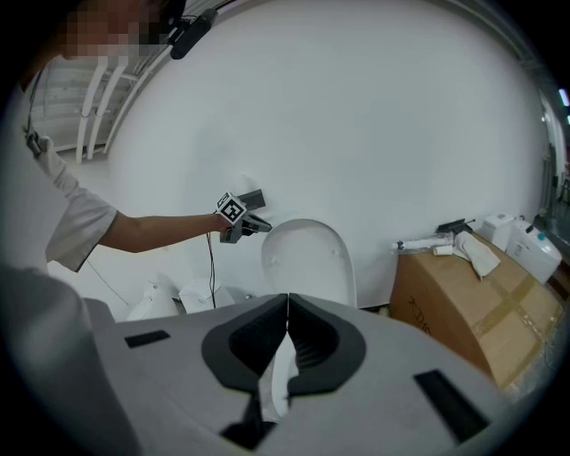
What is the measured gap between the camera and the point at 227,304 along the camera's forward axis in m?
0.84

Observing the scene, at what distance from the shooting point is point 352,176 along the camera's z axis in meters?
0.59

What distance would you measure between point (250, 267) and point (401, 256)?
3.218 ft

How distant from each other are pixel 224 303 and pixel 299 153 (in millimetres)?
1027

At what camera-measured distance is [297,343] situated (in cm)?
8.8

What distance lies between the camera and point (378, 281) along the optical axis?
78.2 cm

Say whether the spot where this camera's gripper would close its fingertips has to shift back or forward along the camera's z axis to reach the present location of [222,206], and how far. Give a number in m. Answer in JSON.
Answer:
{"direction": "forward", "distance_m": 0.260}

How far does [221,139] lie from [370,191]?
0.84 metres

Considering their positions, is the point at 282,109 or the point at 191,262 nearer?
the point at 282,109

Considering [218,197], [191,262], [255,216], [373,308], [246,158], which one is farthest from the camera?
[191,262]

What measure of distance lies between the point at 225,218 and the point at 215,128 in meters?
0.62

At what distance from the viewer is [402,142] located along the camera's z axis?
0.47 metres

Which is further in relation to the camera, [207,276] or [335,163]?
[207,276]

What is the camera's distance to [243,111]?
0.54 m

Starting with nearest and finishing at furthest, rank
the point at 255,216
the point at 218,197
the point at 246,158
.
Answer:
the point at 255,216 < the point at 246,158 < the point at 218,197

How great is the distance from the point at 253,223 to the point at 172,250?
4.054 ft

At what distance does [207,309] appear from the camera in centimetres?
74.4

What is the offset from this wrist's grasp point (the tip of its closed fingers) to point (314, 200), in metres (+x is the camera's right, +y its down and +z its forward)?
(0.141, -0.200, 0.561)

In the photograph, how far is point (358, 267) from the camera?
0.77 m

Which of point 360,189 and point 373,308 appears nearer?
point 360,189

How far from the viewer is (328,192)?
2.097 ft

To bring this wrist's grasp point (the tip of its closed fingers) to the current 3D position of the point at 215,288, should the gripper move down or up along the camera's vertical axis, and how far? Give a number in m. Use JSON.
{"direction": "down", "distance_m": 0.338}

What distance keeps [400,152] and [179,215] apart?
1.47m

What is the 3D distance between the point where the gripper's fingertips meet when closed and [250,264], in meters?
0.87

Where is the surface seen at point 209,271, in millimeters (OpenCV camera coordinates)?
(-684, 360, 1051)

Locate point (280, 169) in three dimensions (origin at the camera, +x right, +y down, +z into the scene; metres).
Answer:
(-0.041, -0.301, 0.639)

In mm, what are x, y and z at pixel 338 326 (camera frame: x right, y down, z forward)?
(27, 52, 61)
